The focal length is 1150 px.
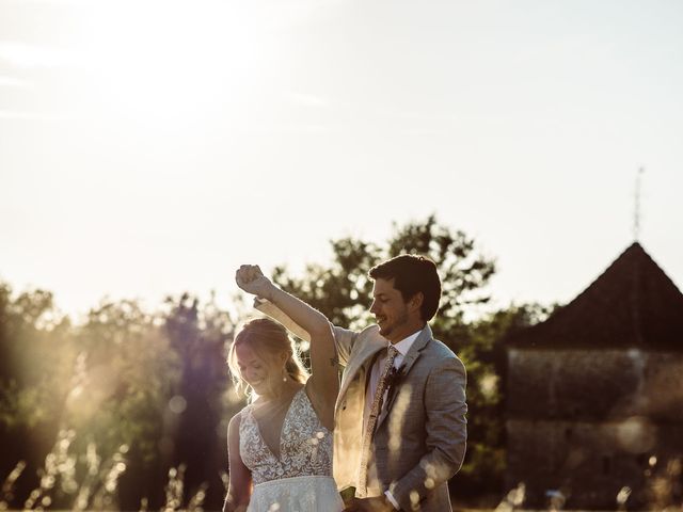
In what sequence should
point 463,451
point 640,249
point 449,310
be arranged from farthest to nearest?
1. point 640,249
2. point 449,310
3. point 463,451

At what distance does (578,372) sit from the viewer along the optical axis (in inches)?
1580

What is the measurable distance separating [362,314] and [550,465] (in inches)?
414

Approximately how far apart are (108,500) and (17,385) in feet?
123

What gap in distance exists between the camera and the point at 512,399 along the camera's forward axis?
4125cm

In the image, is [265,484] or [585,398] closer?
[265,484]

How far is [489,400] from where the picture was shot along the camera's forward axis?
35.5 m

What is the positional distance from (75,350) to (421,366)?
1720 inches

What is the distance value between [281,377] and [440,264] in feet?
101

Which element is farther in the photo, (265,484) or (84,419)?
(84,419)

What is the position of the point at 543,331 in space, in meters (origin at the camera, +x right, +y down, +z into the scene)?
(7.15, 2.66, 40.75)

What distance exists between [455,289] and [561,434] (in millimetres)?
8144

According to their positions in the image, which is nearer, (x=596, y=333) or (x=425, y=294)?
(x=425, y=294)

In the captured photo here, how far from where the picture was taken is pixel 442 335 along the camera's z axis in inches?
1282

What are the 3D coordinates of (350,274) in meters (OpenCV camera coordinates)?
(0.29, 0.59, 36.56)

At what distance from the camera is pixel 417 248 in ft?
120

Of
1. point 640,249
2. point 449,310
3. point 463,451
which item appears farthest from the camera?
point 640,249

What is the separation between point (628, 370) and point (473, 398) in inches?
293

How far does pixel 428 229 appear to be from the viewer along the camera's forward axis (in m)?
37.3

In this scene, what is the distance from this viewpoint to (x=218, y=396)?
4184cm

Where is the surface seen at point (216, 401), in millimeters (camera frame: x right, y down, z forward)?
(-4493, 5220, 41281)

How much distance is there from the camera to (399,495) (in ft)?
17.0

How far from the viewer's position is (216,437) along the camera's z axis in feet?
128
